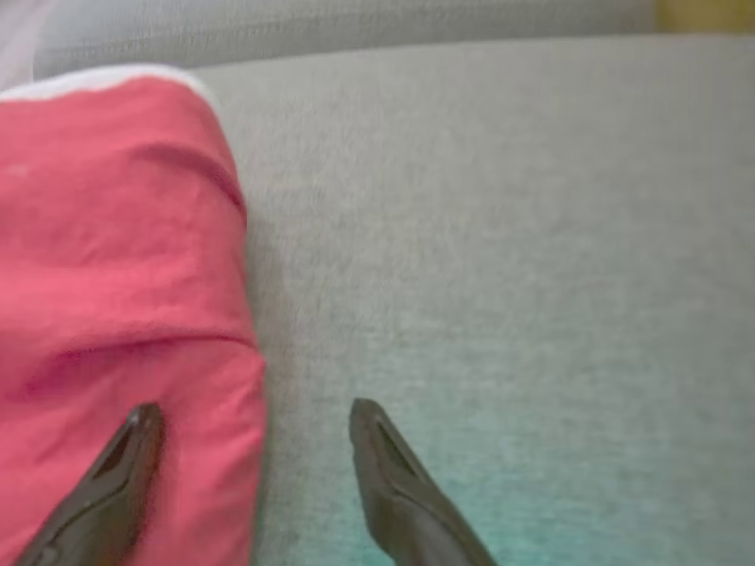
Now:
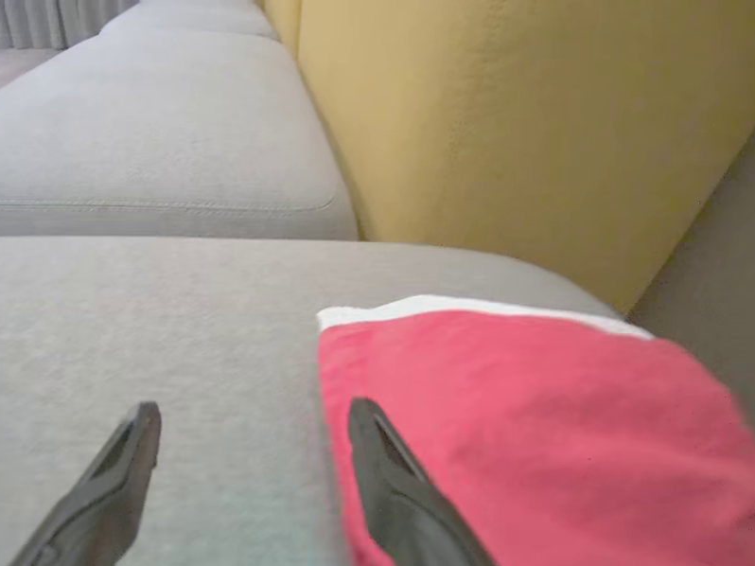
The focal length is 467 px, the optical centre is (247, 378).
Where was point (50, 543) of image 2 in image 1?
on the gripper
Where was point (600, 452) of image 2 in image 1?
out of view
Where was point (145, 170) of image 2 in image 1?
out of view
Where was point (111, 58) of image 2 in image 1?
out of view
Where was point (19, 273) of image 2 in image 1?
[273, 102]
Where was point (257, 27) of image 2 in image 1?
out of view
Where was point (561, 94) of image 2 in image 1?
out of view
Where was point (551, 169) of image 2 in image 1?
out of view
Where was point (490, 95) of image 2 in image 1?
out of view
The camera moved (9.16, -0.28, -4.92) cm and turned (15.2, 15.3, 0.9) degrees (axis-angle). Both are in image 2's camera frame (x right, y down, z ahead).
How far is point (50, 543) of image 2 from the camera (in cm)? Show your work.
Match in image 1: it moves with the camera, so can't triangulate
Depth by eye ≈ 7.4 cm
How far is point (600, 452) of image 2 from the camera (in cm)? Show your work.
Match in image 1: out of view, so can't triangulate
Depth by eye ≈ 14.4 cm
